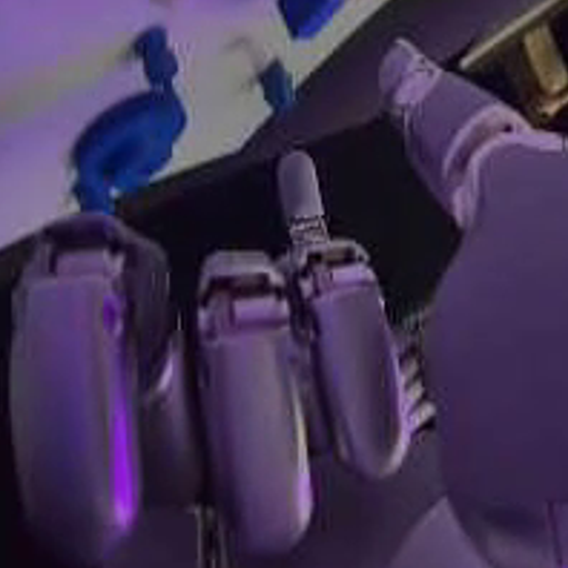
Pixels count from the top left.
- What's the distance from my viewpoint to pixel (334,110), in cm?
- It's about 43.8 cm away.
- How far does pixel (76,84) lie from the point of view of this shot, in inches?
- About 5.5 in from the camera.
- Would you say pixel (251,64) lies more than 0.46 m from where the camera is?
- no
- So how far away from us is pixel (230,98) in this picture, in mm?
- Maybe 245 mm.
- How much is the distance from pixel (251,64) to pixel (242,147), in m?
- About 0.149 m.
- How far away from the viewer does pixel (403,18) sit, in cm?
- It's roughly 27.1 cm from the lens.
